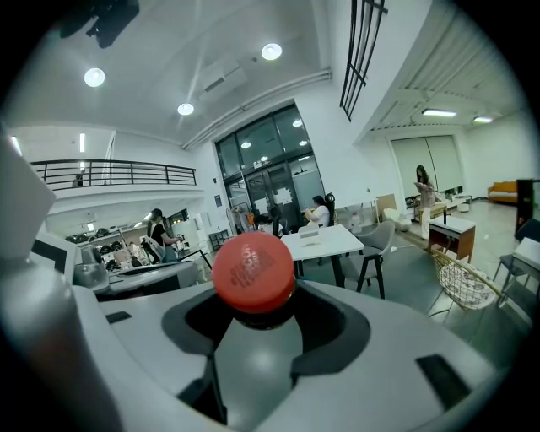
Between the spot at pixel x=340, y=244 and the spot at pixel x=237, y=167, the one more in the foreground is the spot at pixel x=340, y=244.
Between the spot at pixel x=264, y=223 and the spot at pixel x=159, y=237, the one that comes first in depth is the spot at pixel x=159, y=237.
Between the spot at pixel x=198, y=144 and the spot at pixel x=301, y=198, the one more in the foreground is the spot at pixel x=301, y=198.
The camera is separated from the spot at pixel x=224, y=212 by 15.4 feet.
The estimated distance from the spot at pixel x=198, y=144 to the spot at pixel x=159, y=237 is 15.8 feet.
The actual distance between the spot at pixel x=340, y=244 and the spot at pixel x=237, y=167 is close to 15.3 feet.
